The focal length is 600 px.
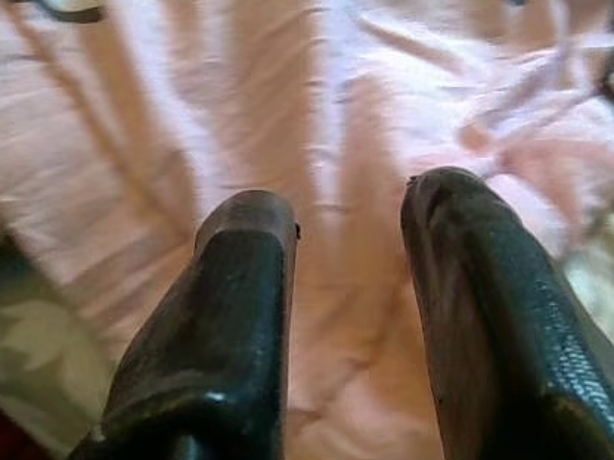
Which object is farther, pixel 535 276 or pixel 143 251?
pixel 143 251

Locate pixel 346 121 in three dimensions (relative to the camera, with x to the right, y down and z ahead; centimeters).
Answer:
(1.4, -4.0, 22.1)

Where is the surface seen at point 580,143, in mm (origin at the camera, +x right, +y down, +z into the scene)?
(110, -35, 235)

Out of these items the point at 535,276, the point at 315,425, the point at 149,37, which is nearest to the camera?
the point at 535,276

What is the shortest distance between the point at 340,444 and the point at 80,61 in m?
0.184

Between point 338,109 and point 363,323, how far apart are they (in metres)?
0.083

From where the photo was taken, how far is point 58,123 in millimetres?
241

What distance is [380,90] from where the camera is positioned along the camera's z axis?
0.233m

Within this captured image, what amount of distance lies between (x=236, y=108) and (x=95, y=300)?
91 mm

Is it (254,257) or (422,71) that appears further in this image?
(422,71)

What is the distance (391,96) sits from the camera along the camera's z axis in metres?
0.232

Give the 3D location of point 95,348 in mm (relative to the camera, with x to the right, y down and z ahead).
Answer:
(-86, 49, 244)

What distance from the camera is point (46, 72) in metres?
0.252

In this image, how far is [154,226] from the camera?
0.223 meters

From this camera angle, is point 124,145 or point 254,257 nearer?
point 254,257

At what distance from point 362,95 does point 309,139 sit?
0.029 m

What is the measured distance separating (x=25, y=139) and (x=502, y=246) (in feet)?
0.720

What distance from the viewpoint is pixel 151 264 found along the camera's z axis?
222mm

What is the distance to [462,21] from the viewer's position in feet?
0.899

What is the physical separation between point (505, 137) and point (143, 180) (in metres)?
0.143

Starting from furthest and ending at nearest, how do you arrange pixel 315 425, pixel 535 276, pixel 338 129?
pixel 338 129
pixel 315 425
pixel 535 276

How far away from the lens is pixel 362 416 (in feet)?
0.590

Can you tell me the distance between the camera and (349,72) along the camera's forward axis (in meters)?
0.234
